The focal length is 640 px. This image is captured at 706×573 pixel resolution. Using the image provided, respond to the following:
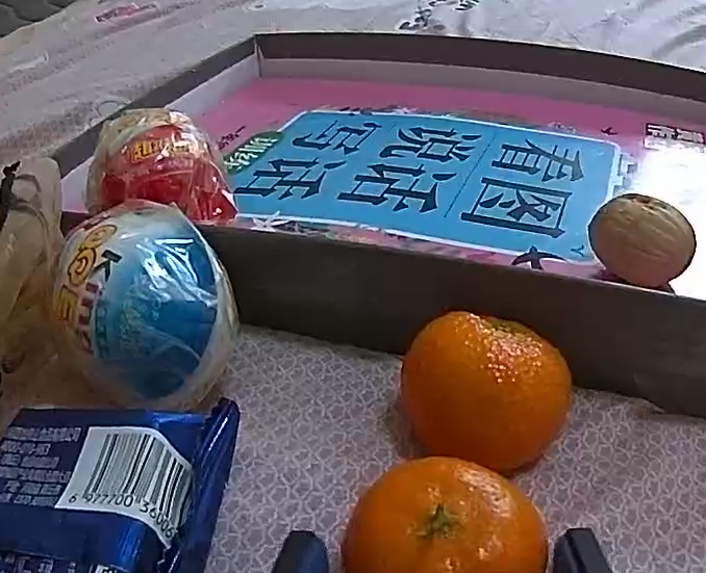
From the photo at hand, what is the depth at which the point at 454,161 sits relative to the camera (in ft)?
0.895

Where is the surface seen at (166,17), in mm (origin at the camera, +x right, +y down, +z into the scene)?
(-188, -267, 572)

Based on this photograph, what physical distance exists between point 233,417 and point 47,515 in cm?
4.9

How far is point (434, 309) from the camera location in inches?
6.67

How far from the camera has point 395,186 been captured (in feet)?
0.843

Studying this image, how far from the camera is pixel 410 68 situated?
1.187 ft

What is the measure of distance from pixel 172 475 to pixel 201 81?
0.930ft

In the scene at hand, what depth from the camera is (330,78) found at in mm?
381

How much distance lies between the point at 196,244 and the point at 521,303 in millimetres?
82

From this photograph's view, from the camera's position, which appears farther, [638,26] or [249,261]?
[638,26]

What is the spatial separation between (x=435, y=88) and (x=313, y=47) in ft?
0.281

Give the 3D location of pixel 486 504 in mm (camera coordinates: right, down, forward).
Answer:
(23, 38, 106)

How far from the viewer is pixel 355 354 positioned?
0.182 metres

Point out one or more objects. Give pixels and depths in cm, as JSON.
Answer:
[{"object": "red-wrapped snack", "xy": [159, 165], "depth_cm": 21.0}, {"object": "shallow grey box", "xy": [554, 320], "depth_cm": 15.6}, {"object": "Kinder egg", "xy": [148, 320], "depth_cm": 14.3}, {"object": "walnut", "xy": [641, 238], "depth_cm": 17.5}]

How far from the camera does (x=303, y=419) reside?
0.530 feet

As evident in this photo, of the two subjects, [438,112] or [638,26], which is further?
[638,26]

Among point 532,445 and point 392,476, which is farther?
point 532,445

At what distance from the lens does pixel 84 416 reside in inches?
5.31
